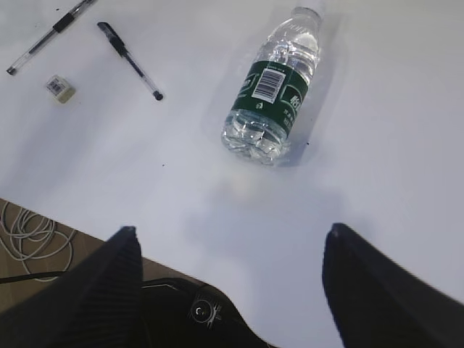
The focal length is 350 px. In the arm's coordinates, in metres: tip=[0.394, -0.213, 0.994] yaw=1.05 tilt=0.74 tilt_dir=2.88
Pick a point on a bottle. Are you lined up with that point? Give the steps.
Bottle: at (259, 119)
Where the gripper would land, going straight down: (279, 251)
Offset right in the picture ≈ -0.009 m
Offset up in the picture ≈ 0.111 m
Picture right, in the arm's axes = (cos(yaw), sin(yaw)) = (cos(1.05), sin(1.05)) = (0.498, 0.867)
Picture up, in the arm's axes = (-sin(yaw), cos(yaw)) = (-0.867, 0.498)
Move = offset right × picture right + offset up × picture up = -0.009 × (0.498, 0.867) + 0.111 × (-0.867, 0.498) = (-0.101, 0.047) m
Goal = tip + move = (0.394, -0.213) + (-0.101, 0.047) = (0.293, -0.166) m
Length of the move = √((-0.101)² + 0.047²) = 0.111 m
Lined up (within 0.02 m)? 0.111 ≥ 0.02, so no
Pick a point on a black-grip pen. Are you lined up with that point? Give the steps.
Black-grip pen: at (114, 40)
Where the gripper would land, going straight down: (279, 251)
Offset right in the picture ≈ -0.195 m
Offset up in the picture ≈ 0.263 m
Picture right, in the arm's axes = (cos(yaw), sin(yaw)) = (cos(1.05), sin(1.05)) = (0.498, 0.867)
Picture up, in the arm's axes = (-sin(yaw), cos(yaw)) = (-0.867, 0.498)
Move = offset right × picture right + offset up × picture up = -0.195 × (0.498, 0.867) + 0.263 × (-0.867, 0.498) = (-0.325, -0.038) m
Goal = tip + move = (0.394, -0.213) + (-0.325, -0.038) = (0.069, -0.251) m
Length of the move = √((-0.325)² + (-0.038)²) = 0.327 m
Lined up (within 0.02 m)? 0.327 ≥ 0.02, so no
